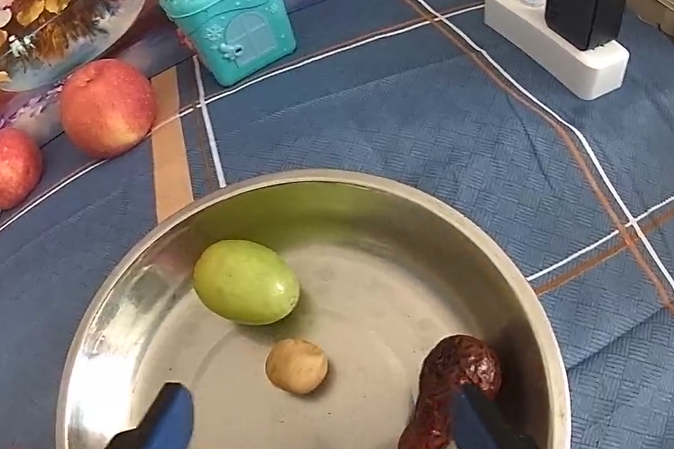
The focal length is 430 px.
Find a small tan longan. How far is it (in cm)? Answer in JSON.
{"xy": [296, 366], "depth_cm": 18.1}
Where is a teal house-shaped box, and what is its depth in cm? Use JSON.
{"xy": [230, 14], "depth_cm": 25.3}
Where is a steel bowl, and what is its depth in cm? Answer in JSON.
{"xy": [523, 287], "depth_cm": 15.7}
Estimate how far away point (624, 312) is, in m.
0.17
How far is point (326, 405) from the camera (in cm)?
19.0
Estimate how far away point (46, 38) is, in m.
0.28
